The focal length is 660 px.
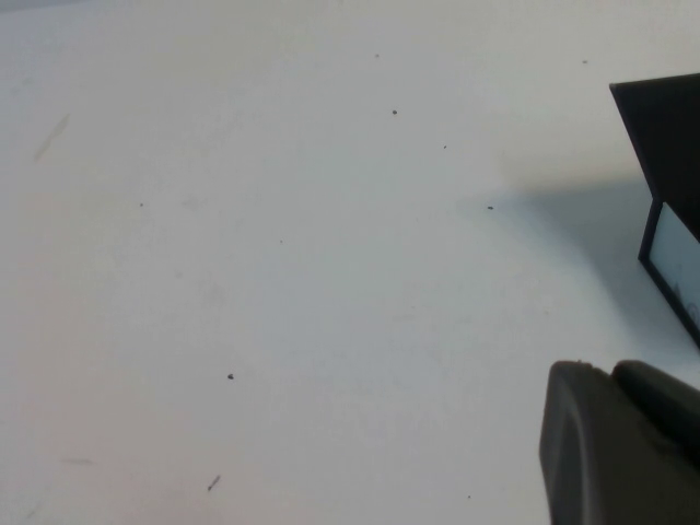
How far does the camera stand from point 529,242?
1.061 feet

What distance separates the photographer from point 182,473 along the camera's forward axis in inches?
10.15

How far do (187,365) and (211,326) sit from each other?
2.4 cm

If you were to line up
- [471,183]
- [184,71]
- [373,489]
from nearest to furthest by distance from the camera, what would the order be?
1. [373,489]
2. [471,183]
3. [184,71]

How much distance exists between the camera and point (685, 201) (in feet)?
0.86

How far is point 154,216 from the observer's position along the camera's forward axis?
38.7 cm

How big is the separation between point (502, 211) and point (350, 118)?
0.14m

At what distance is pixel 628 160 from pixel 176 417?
10.46 inches

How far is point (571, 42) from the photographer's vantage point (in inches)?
18.14

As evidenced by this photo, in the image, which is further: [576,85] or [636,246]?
[576,85]

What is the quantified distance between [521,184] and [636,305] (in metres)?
0.10

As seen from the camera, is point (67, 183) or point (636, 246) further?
point (67, 183)

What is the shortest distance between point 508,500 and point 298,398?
0.304 ft

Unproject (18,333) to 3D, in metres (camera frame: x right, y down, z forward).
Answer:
(-0.162, 0.031, 0.330)

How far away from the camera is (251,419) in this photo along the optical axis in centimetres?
27.2

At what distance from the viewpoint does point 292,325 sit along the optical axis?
1.005ft

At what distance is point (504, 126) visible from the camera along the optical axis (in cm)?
39.9

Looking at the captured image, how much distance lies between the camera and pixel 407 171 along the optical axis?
15.03 inches

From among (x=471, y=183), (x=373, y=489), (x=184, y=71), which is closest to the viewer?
(x=373, y=489)

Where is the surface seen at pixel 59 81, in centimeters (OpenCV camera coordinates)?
(-23.2, -15.4, 54.0)

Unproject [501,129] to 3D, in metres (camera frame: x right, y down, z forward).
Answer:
(0.093, -0.085, 0.398)

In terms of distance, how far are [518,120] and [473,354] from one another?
0.18 metres

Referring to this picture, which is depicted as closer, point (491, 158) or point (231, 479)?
point (231, 479)
